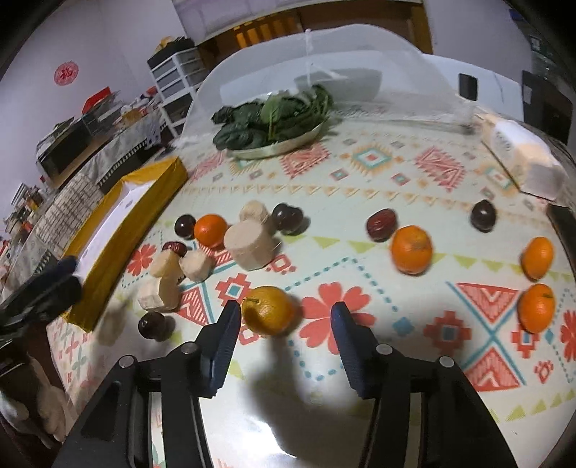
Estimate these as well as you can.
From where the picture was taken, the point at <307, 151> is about 29.9 centimeters away.
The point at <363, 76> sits 29.7 centimeters from the camera.
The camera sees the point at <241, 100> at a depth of 47.9 centimeters.
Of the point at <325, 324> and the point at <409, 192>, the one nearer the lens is the point at <325, 324>.
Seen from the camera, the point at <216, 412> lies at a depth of 11.8 centimeters.
